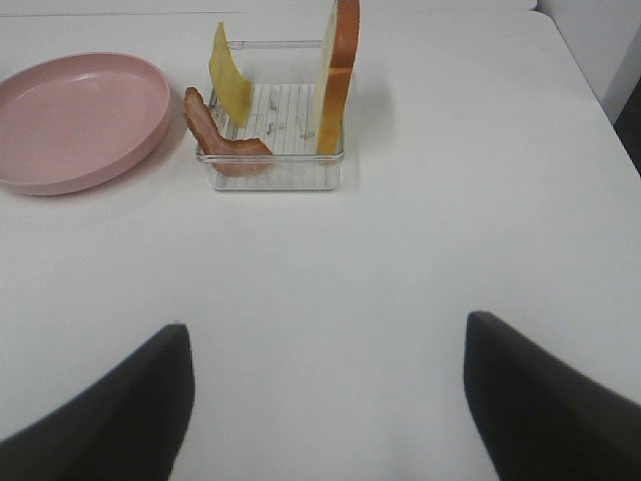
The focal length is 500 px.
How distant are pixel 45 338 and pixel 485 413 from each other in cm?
37.1

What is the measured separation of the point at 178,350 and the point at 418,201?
1.228ft

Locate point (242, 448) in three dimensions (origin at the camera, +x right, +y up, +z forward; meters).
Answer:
(-0.051, -0.147, 0.329)

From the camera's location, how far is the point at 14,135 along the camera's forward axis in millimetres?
524

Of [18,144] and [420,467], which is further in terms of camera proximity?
[18,144]

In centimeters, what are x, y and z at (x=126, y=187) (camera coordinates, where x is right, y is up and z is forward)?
(-18.7, 3.3, 48.3)

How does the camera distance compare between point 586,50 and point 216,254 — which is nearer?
point 216,254

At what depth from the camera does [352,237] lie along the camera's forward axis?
0.436 metres

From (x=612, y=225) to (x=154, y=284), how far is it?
0.391 metres

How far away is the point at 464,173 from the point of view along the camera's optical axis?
0.481 metres

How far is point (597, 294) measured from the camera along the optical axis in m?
0.394

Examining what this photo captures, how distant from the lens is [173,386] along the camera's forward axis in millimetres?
105

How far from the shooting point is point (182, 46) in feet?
2.079

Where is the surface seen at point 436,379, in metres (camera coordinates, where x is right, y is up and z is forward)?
(0.081, -0.110, 0.353)

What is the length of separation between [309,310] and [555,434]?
0.317 metres

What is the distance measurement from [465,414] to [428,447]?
0.034 m

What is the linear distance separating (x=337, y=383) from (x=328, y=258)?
0.108m

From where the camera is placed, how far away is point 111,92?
567mm

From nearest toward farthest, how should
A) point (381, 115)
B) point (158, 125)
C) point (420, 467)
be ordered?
point (420, 467), point (158, 125), point (381, 115)

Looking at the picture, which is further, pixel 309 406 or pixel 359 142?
pixel 359 142

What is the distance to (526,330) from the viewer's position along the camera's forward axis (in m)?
0.376

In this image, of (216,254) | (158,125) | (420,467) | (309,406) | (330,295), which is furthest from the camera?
(158,125)

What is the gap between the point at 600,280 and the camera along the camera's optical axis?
0.402 metres
